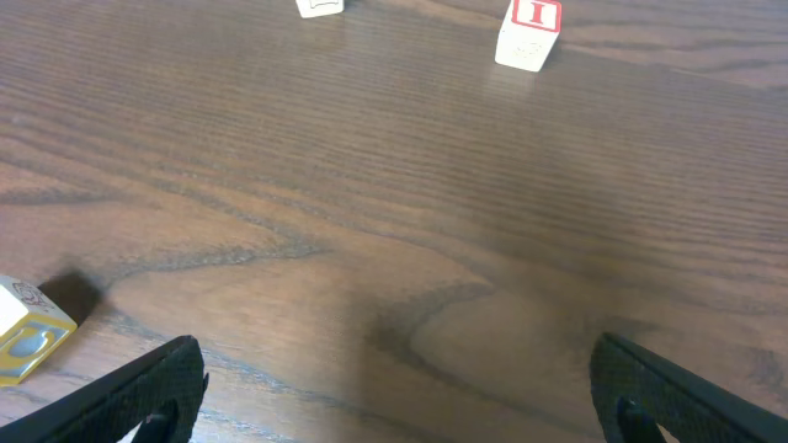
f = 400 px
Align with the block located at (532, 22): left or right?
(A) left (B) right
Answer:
B
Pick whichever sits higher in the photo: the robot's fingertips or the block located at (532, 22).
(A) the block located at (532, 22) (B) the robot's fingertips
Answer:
A
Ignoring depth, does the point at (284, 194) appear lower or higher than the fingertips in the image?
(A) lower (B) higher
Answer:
B
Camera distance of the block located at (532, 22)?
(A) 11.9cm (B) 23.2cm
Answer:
B
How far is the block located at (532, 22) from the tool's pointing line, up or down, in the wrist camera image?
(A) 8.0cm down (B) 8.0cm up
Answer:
B
